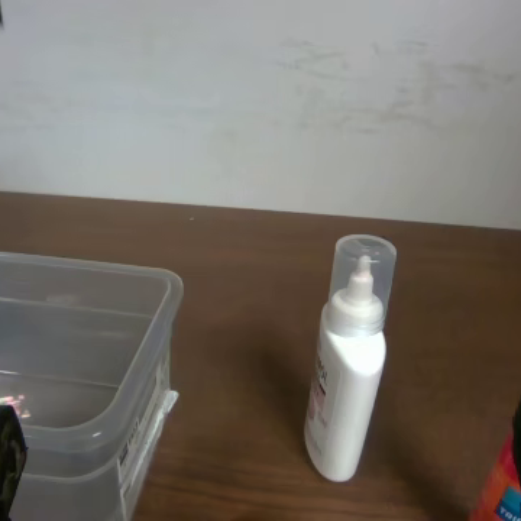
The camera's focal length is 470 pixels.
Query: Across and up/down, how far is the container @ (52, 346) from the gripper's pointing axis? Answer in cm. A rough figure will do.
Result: You'd move 14 cm to the left and 12 cm down.
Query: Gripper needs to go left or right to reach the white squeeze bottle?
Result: From what I can see, right.
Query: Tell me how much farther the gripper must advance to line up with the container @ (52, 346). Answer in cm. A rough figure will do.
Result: 20 cm more.
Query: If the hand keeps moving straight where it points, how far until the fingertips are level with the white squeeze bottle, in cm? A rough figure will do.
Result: Looks like 13 cm.
